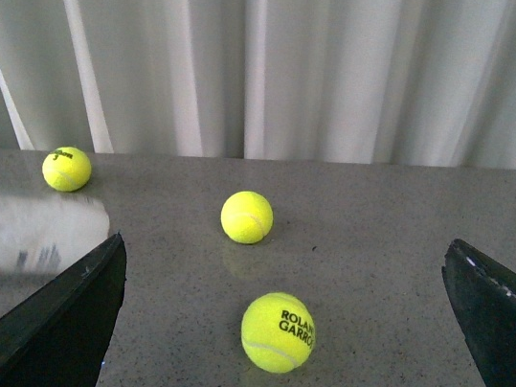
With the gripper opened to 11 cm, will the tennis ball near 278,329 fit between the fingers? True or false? True.
